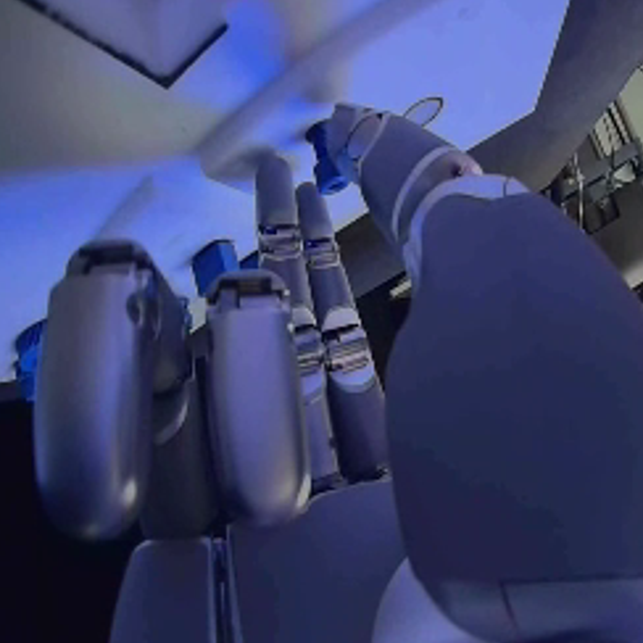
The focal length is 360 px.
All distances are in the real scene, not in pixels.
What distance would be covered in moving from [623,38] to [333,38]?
0.707 feet

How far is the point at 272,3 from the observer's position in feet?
0.250

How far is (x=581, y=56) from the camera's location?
0.156 m

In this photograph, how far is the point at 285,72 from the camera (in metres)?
0.100

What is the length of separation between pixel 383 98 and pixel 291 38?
48mm

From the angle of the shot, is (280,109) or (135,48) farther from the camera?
(280,109)

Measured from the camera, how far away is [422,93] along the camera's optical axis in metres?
0.131

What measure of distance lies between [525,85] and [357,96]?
126 millimetres

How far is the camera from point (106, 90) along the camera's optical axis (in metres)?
0.079

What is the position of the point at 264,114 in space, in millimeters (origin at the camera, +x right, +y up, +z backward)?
(-21, 54, -110)

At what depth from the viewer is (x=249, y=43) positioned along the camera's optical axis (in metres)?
0.086

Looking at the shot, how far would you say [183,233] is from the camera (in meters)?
0.158

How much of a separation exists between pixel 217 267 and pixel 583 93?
0.295 meters

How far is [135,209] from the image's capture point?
0.428ft

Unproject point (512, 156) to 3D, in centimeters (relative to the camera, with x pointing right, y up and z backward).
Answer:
(18.1, 12.7, -29.3)

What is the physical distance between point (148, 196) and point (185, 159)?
0.020m

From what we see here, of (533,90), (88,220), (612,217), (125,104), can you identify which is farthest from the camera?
(612,217)

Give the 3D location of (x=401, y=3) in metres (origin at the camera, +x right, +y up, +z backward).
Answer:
(0.020, 0.074, -0.085)

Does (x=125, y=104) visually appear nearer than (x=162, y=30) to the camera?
No

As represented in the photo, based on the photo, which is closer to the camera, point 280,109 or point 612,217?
point 280,109

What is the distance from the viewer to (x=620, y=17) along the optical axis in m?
0.122

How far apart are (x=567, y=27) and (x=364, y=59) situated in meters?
0.123

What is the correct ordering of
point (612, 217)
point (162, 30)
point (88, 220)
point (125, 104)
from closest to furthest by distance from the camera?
point (162, 30)
point (125, 104)
point (88, 220)
point (612, 217)
